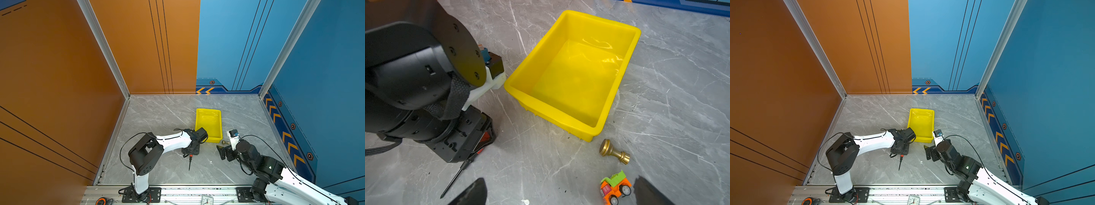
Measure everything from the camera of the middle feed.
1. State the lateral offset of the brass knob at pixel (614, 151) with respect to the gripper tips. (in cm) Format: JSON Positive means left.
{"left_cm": -9.0}
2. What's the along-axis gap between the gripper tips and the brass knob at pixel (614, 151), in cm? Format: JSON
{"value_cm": 12.1}
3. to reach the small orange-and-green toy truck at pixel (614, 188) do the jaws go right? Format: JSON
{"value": true}
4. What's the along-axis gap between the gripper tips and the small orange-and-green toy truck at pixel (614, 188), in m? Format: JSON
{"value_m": 0.075}
